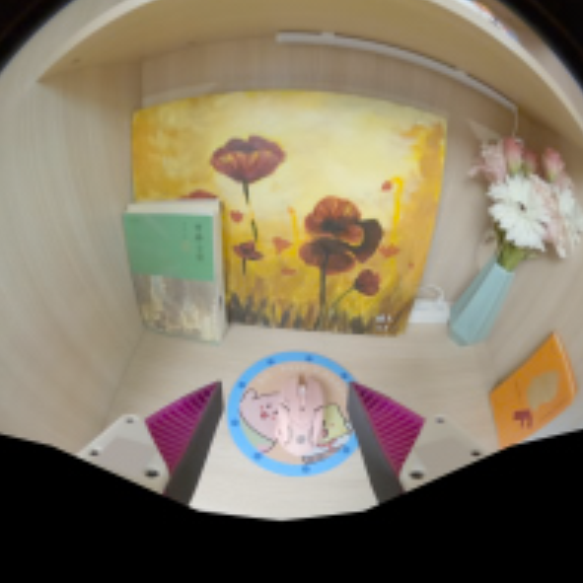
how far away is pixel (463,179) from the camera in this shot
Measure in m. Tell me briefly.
Looking through the camera, pixel (463,179) is about 0.356 m away.
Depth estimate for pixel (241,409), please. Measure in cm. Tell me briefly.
Pixel (241,409) appears at a camera distance of 36.5 cm.
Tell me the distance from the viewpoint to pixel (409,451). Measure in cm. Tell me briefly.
Pixel (409,451) lies at roughly 7.7 cm from the camera.
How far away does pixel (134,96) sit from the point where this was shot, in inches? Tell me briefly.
In this image, the depth of pixel (134,96) is roughly 10.7 in.
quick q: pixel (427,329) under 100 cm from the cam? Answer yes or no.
yes
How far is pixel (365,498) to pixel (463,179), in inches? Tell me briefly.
The segment joining pixel (365,498) and pixel (463,179) has a length of 21.3 in.
